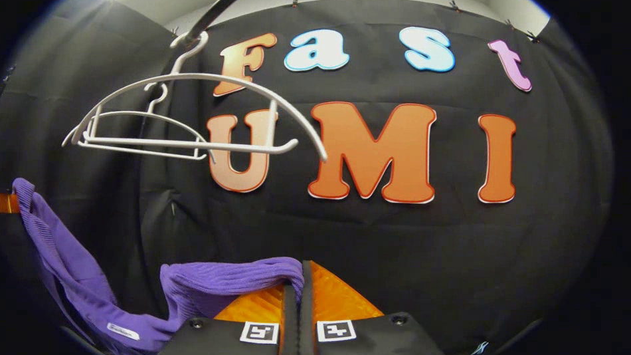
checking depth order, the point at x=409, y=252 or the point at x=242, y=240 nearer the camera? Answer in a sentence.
Of the point at x=409, y=252 and the point at x=242, y=240, nearest the camera position is the point at x=409, y=252.

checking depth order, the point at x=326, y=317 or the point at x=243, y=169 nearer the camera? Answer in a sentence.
Of the point at x=326, y=317 and the point at x=243, y=169, nearest the camera position is the point at x=326, y=317.

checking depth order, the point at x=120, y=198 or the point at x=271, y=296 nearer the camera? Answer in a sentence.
Of the point at x=120, y=198 and the point at x=271, y=296, nearest the camera position is the point at x=271, y=296.

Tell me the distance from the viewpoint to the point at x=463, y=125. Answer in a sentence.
Along the camera's viewing axis, the point at x=463, y=125 is 52.2 centimetres out.

